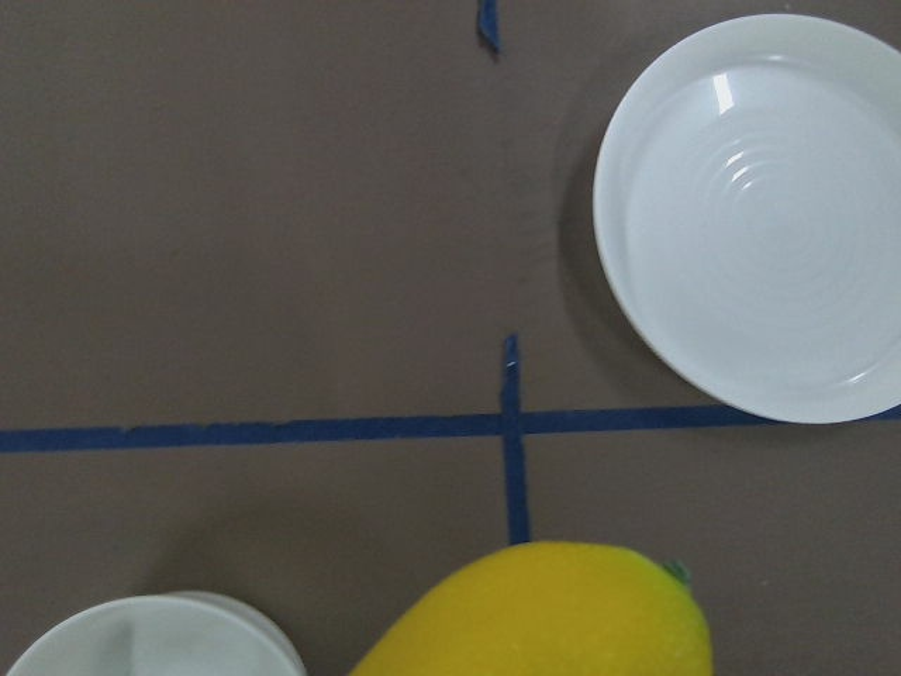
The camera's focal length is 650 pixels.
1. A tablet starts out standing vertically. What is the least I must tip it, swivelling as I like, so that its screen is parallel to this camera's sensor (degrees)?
85°.
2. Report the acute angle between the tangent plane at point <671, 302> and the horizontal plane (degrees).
5°.
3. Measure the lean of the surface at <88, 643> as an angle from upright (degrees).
30°.
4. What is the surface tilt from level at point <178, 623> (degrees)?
26°.
